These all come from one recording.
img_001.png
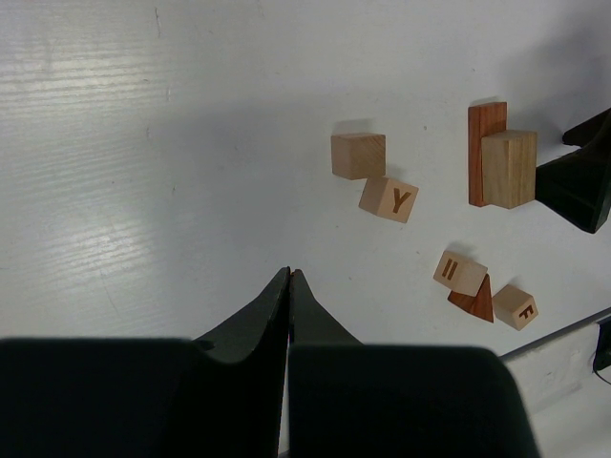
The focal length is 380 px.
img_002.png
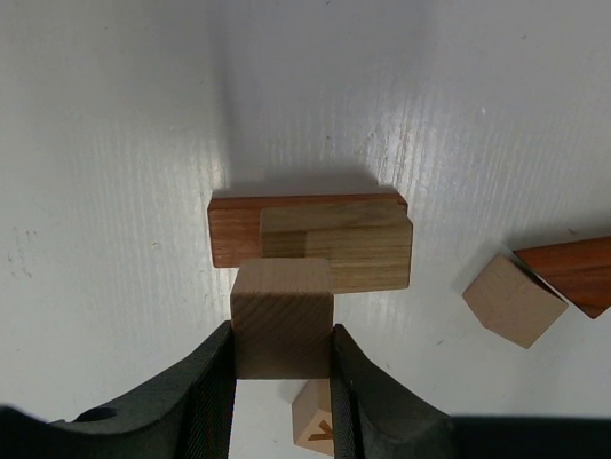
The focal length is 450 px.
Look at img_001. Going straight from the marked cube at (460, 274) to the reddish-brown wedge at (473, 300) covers 36 mm.
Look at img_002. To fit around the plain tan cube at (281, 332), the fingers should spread 31 mm.
